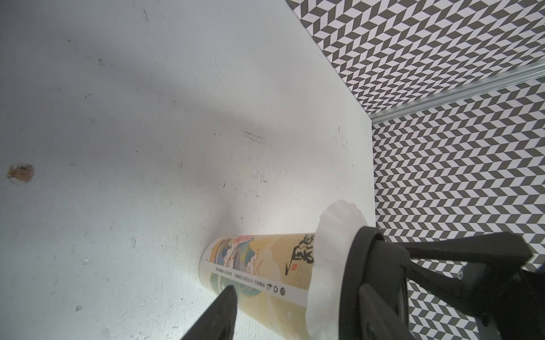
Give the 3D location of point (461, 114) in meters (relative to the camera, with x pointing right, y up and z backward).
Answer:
(0.623, 0.201, -0.658)

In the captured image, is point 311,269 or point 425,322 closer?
point 311,269

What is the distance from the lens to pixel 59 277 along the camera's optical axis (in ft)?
0.439

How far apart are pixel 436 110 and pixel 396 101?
141 millimetres

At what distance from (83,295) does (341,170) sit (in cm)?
52.5

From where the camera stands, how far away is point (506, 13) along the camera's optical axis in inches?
16.33

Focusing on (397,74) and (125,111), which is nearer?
(125,111)

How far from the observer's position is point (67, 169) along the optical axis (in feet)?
0.465

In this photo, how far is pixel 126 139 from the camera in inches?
6.73

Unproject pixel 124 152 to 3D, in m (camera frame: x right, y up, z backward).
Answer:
(-0.139, 0.020, -0.169)

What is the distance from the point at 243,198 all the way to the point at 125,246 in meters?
0.136

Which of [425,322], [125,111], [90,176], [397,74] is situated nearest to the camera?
[90,176]

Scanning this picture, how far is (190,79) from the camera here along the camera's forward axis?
223mm

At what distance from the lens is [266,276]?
12.9 centimetres

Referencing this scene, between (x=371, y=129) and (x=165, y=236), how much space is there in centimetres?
86.6

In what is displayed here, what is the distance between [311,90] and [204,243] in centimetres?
38.6

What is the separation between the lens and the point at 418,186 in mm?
718

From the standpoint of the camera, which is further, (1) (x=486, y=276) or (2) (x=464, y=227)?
(2) (x=464, y=227)

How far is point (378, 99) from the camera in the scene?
0.713m

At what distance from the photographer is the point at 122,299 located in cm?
15.9

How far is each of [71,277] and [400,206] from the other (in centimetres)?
86.7

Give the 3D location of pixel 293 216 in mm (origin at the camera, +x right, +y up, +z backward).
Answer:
(23, -69, -350)

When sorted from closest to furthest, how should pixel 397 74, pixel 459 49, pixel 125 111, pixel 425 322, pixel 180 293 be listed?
1. pixel 125 111
2. pixel 180 293
3. pixel 459 49
4. pixel 397 74
5. pixel 425 322
